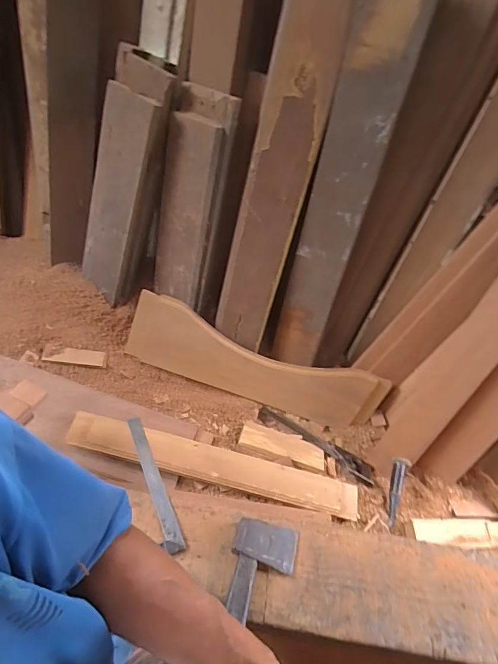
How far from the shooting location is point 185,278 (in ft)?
3.405

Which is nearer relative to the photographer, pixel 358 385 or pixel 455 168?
pixel 455 168

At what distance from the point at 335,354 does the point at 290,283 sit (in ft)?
0.968

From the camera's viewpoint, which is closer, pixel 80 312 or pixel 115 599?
pixel 115 599

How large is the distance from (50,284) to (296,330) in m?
0.668

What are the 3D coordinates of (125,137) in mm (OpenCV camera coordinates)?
(-267, -415, 922)

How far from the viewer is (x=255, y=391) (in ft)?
3.742

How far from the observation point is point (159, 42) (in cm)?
90.1

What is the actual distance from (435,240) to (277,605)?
844mm

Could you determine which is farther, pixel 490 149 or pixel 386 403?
pixel 386 403

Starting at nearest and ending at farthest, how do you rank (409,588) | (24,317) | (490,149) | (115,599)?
(115,599), (409,588), (490,149), (24,317)

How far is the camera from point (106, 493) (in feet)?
1.145

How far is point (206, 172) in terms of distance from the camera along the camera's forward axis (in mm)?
913

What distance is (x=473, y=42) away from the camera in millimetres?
858

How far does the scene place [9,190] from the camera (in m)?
1.112

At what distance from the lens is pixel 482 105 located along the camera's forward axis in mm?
860

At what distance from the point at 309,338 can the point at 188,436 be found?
1.379ft

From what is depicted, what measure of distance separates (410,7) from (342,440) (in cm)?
95.7

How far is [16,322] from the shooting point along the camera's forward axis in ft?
3.457

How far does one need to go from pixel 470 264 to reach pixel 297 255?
0.399 meters

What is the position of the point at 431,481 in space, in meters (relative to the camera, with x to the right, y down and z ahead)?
(0.505, 0.416, 1.096)

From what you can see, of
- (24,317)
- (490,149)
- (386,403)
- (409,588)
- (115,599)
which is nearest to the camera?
(115,599)

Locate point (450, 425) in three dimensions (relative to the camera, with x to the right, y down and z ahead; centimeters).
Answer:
(53.7, 25.1, 106.6)
